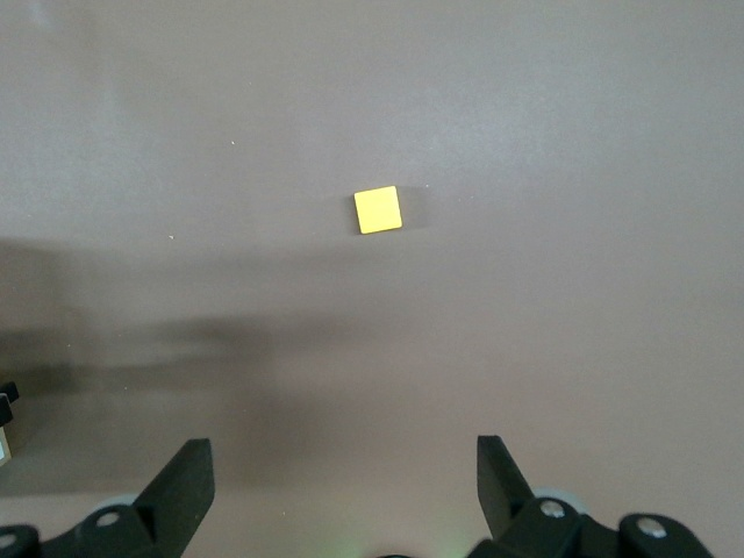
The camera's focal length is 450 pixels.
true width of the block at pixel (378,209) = 5.1 centimetres
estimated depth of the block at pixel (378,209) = 53.8 centimetres
